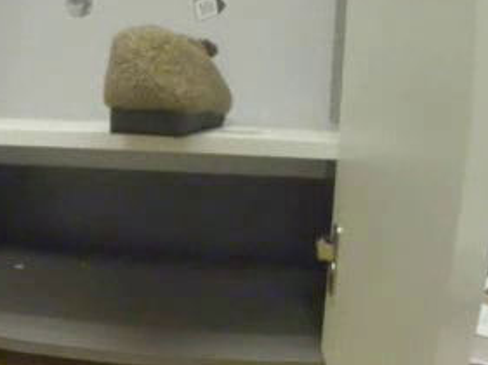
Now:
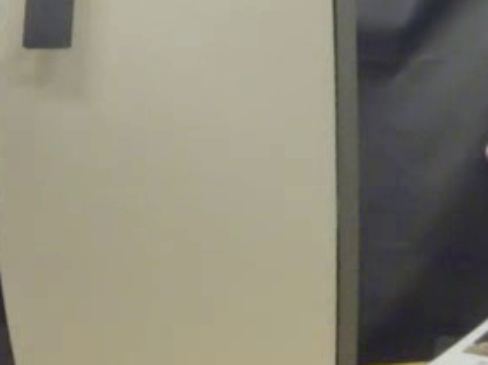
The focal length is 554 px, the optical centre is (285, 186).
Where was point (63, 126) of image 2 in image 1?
moved
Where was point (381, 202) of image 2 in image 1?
hidden
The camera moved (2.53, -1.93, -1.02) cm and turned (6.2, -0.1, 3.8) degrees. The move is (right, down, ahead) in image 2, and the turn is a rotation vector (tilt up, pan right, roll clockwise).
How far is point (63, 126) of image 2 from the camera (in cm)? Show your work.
Match in image 1: it moved, so can't triangulate
Estimated depth ≈ 34.4 cm
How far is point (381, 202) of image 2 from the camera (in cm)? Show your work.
Match in image 1: hidden, so can't triangulate
Estimated depth ≈ 96.3 cm
